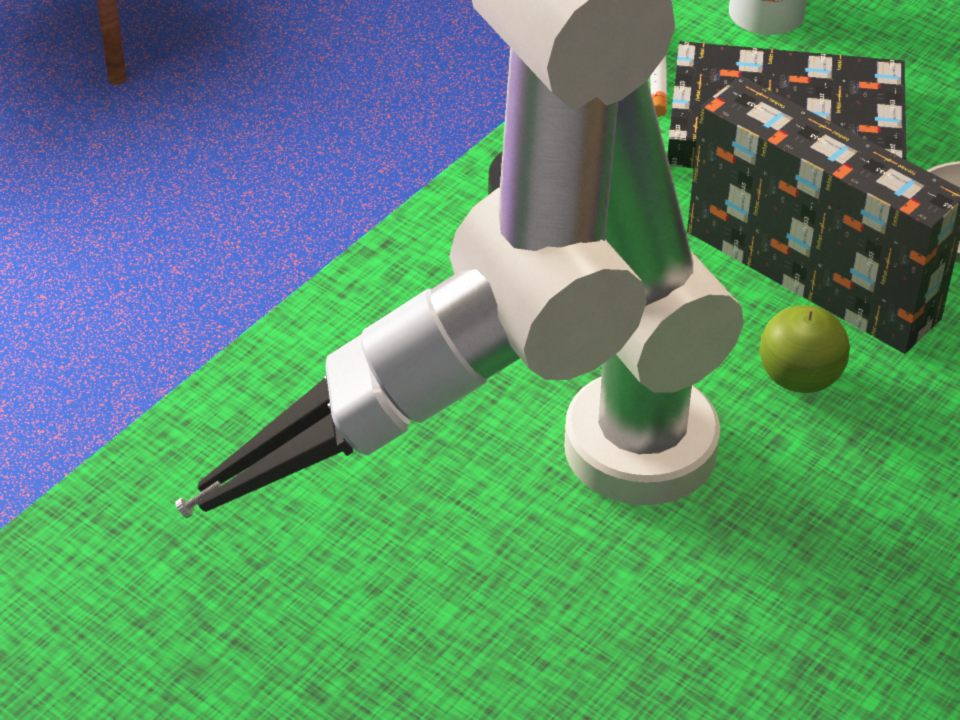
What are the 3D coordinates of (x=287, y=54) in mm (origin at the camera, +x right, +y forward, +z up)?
(-292, 3235, 464)

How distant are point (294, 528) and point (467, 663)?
18.7cm

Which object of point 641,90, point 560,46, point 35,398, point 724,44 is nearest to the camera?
point 560,46

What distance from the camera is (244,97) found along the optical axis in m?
3.161

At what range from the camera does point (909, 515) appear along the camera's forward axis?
167.3 centimetres

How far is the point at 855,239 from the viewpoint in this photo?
176.3cm

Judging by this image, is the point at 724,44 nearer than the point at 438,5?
Yes

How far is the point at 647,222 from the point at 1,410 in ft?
4.709

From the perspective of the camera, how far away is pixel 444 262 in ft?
6.149

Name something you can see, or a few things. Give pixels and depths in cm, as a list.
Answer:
- box [824, 213]: 177.1 cm

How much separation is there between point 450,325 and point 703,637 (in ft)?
1.137

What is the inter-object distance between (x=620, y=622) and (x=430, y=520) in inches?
6.88

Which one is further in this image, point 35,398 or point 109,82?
point 109,82

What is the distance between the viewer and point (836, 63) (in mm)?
2027

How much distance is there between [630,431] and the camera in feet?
5.428

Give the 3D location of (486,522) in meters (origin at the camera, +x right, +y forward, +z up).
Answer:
(0.005, 1.664, -0.127)

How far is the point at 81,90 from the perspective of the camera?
10.395 ft

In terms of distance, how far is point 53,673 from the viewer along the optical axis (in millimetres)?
1558
